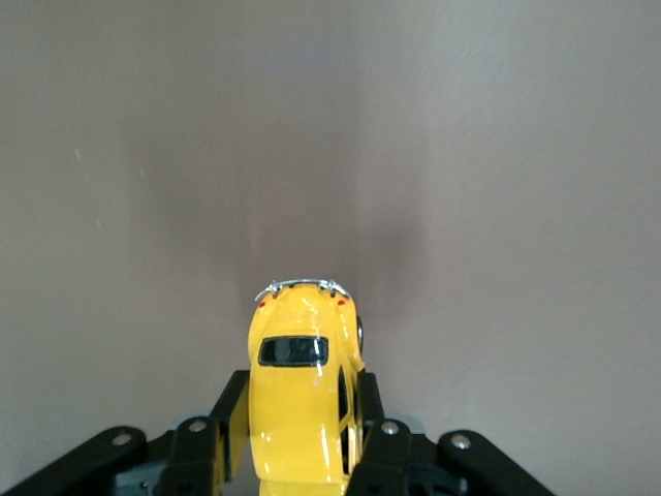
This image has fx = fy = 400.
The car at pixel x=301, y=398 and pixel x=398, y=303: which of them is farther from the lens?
I think pixel x=398, y=303.

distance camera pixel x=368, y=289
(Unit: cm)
It's about 18.7 centimeters away.

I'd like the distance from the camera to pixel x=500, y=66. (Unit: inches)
Approximately 6.9 inches.

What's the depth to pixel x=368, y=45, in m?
0.180 meters from the camera.

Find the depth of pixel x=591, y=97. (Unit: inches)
Estimated at 6.7 inches.

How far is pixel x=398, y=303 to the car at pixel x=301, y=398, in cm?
My estimate is 6.6 centimeters.

